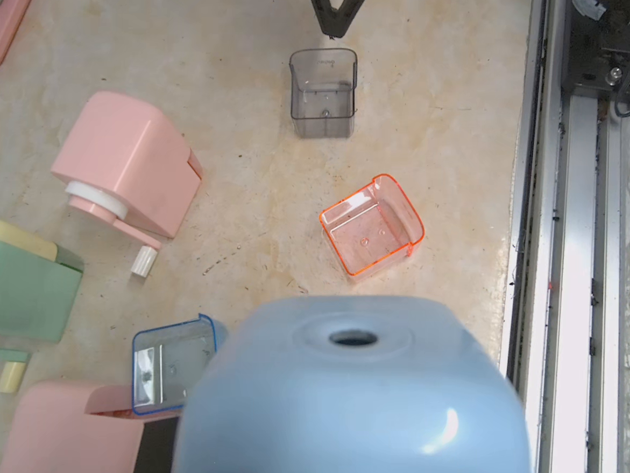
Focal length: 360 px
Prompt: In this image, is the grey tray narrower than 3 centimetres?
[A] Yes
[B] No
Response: [B] No

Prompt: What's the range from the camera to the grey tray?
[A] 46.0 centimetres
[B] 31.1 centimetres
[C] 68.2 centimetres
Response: [B] 31.1 centimetres

